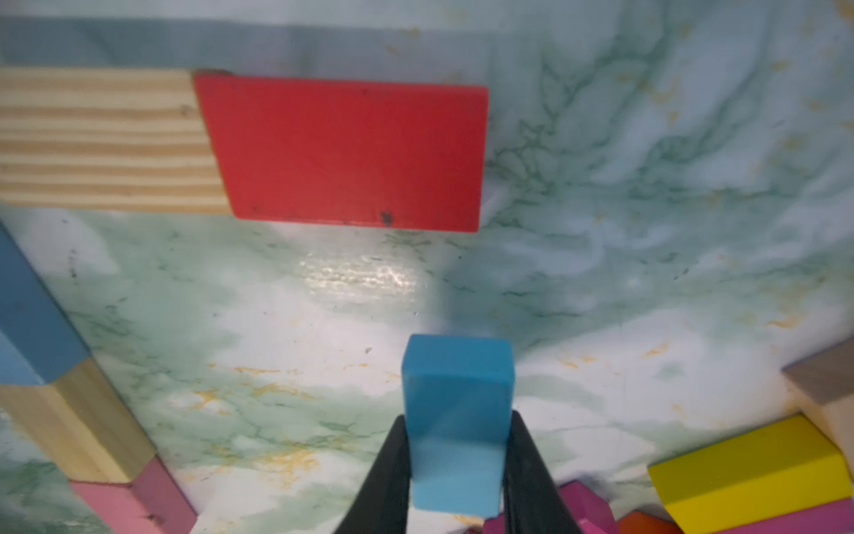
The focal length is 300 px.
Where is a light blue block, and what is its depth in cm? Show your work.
Pixel: (458, 373)
Edges: (405, 419), (509, 430)
Apparent span = √((509 − 405)² + (430 − 419)²) = 105 px
Physical span ≈ 2.7 cm
Distance from the camera = focal length × physical span / apparent span = 300 × 2.7 / 105 = 7.7 cm
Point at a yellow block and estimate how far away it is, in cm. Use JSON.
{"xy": [775, 471], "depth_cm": 10.8}
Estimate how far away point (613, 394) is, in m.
0.114
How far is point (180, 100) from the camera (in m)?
0.063
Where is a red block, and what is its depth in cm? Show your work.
Pixel: (333, 152)
Edges: (212, 145), (483, 159)
Apparent span = √((483 − 212)² + (159 − 145)²) = 271 px
Physical span ≈ 6.1 cm
Distance from the camera = focal length × physical span / apparent span = 300 × 6.1 / 271 = 6.8 cm
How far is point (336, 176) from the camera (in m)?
0.070
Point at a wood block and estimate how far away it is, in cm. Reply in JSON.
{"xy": [140, 507], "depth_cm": 14.2}
